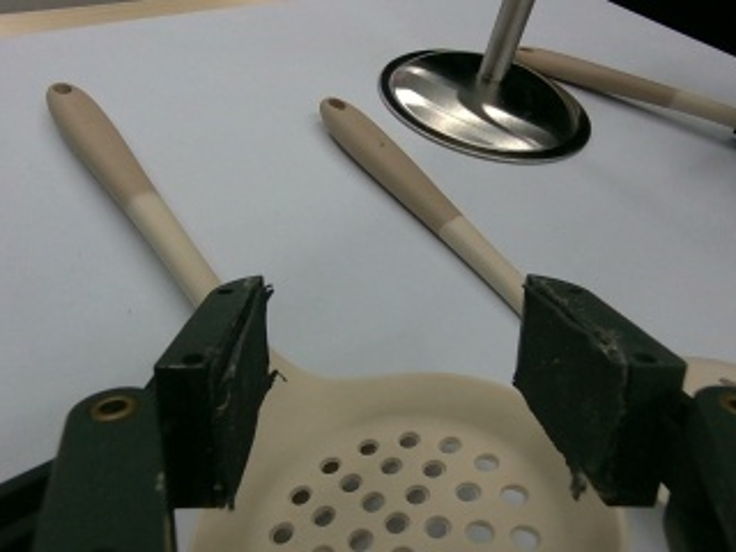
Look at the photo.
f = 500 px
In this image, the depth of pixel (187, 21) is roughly 36 centimeters.
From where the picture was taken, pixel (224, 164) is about 25 centimeters away.
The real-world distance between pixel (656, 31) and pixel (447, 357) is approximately 51 centimeters.
